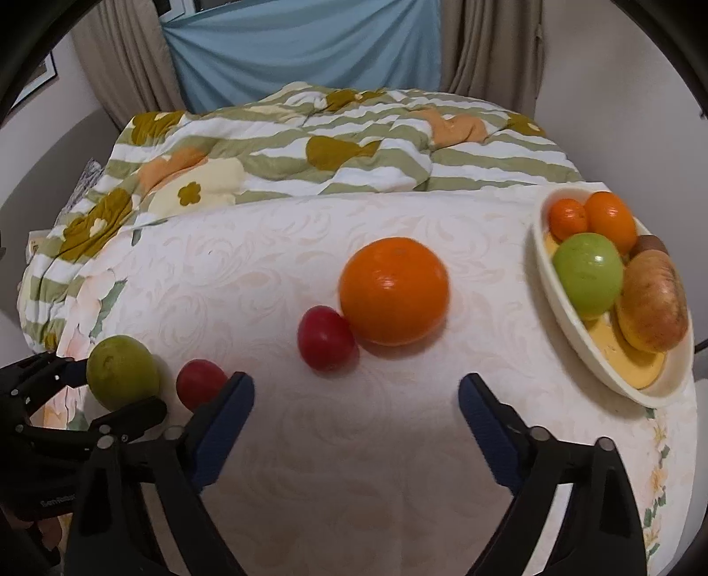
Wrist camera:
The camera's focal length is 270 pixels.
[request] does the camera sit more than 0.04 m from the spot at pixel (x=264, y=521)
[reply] yep
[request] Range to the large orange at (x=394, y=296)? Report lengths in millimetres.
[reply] 122 mm
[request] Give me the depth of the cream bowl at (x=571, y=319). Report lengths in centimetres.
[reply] 11.0 cm
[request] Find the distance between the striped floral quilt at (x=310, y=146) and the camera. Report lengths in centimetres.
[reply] 53.7 cm
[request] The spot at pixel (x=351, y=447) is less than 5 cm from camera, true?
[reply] nope
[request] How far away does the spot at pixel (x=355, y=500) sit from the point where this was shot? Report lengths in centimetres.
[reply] 10.9 cm
